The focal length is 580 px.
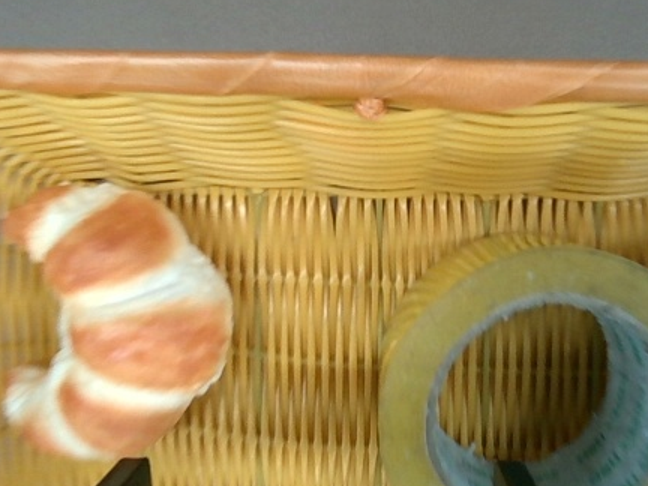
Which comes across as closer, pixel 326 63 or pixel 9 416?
pixel 326 63

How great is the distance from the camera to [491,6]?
8.61 inches

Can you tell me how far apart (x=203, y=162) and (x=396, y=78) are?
0.081 meters

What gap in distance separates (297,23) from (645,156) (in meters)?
0.134

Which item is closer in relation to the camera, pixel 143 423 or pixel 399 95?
pixel 399 95

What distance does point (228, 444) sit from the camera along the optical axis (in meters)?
0.239

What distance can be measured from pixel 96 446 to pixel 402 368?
109mm

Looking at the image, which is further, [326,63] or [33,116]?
[33,116]

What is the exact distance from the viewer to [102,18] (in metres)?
0.230

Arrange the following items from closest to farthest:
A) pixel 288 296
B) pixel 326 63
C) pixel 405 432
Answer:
1. pixel 326 63
2. pixel 405 432
3. pixel 288 296

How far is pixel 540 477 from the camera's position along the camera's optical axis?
21.8cm

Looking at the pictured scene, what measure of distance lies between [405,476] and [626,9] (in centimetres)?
18.8

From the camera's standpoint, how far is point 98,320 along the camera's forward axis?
187mm

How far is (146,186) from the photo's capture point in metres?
0.229

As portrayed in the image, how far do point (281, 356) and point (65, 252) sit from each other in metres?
0.089

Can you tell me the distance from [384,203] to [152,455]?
0.141 m

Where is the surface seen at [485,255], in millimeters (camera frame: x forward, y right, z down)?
(185, 52, 4)

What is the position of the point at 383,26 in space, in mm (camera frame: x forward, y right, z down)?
(222, 23, -82)

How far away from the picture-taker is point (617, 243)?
219 millimetres

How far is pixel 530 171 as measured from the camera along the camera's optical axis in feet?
0.661

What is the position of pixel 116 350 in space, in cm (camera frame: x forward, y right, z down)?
(18.6, -6.6, 3.4)

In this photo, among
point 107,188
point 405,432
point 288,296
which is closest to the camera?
point 405,432

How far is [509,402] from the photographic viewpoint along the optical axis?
22.9 centimetres
